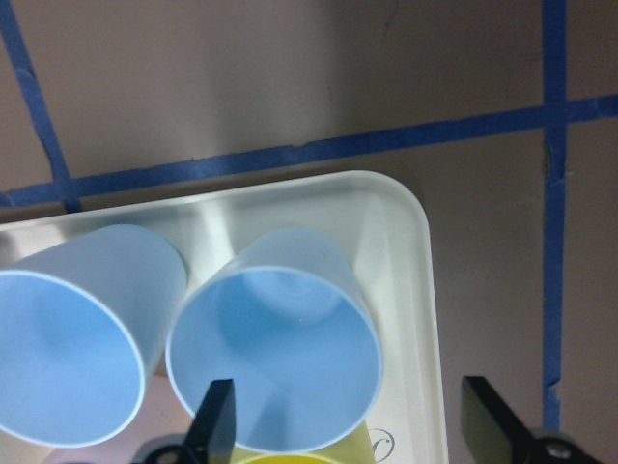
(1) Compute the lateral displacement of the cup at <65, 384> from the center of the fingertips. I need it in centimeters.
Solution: 11.7 centimeters left.
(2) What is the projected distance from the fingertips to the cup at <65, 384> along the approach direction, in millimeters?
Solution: 27 millimeters.
